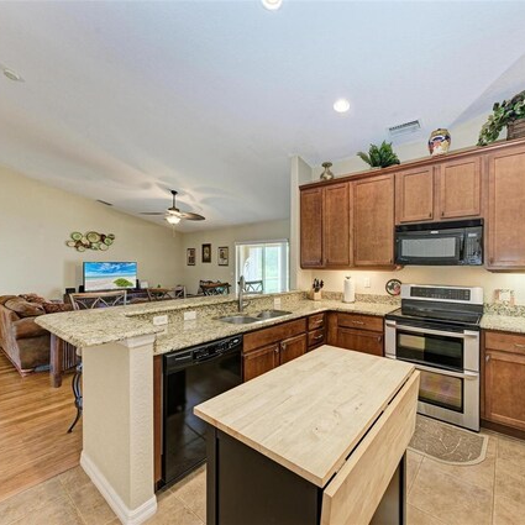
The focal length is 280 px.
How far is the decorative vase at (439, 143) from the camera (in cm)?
286.9
